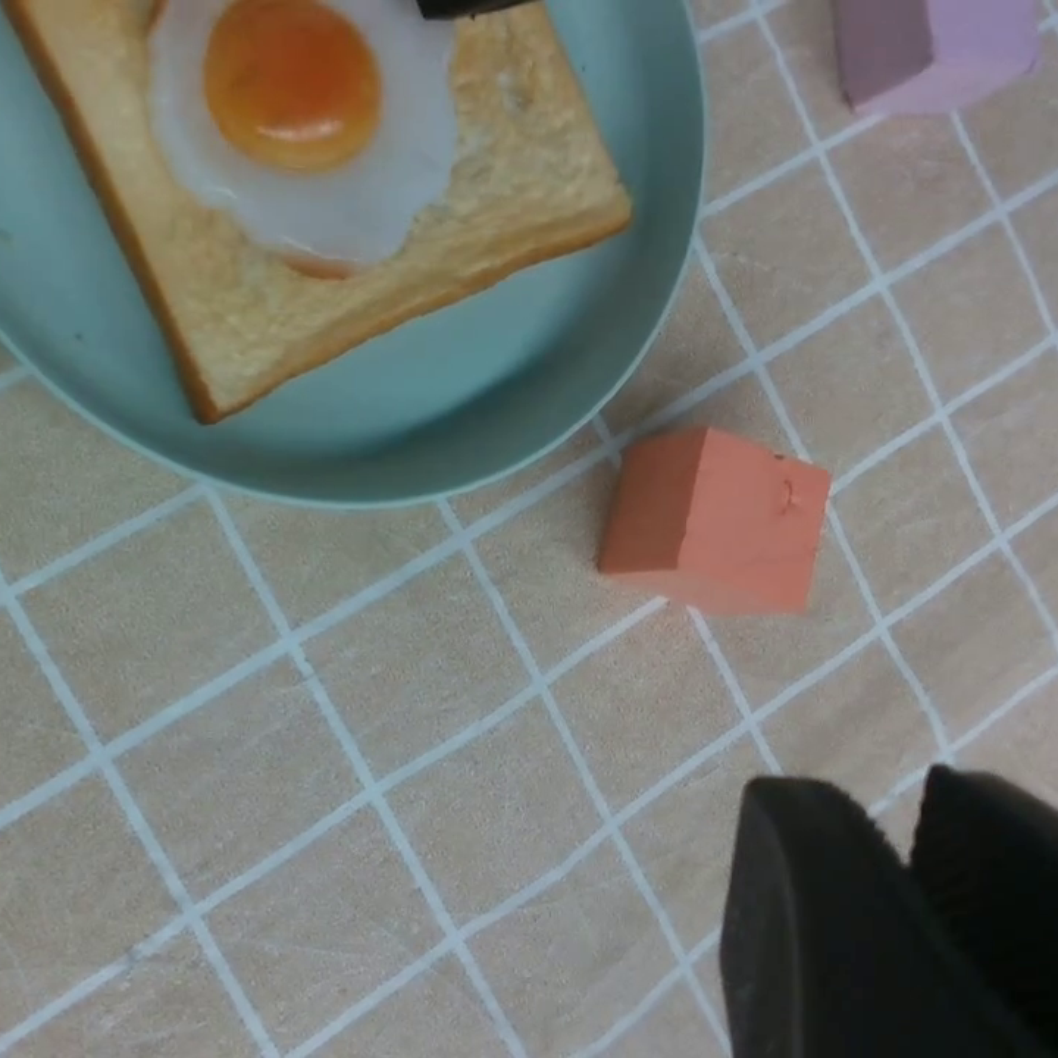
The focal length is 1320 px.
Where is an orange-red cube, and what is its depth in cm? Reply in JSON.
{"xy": [719, 504], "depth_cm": 30.1}
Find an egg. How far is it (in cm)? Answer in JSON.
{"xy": [301, 100], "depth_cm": 28.1}
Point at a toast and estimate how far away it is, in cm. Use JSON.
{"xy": [262, 321], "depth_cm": 28.2}
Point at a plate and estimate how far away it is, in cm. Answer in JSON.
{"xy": [457, 394], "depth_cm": 31.5}
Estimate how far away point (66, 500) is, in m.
0.28
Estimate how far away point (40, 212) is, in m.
0.28
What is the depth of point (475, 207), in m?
0.30
